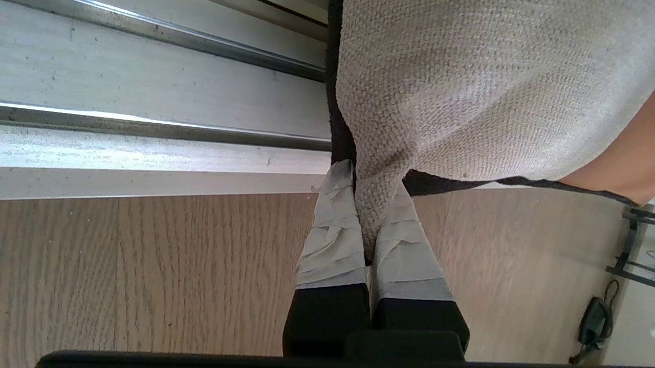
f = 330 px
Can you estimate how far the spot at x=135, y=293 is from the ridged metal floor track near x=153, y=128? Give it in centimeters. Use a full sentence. A straight line from the ridged metal floor track near x=153, y=128 to the spot at x=135, y=293 would be 14.5 cm long.
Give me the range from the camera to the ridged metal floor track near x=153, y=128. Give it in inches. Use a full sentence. The estimated depth of the ridged metal floor track near x=153, y=128 from the camera is 6.4 in.
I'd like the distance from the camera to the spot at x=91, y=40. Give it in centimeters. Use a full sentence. In camera coordinates, the spot at x=91, y=40 has a depth of 14.1 cm.
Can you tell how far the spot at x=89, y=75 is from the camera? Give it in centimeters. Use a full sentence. In this image, the depth of the spot at x=89, y=75 is roughly 14.2 cm.
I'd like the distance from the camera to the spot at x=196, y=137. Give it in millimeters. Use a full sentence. The camera is separated from the spot at x=196, y=137 by 176 mm.
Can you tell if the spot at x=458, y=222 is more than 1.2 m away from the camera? no
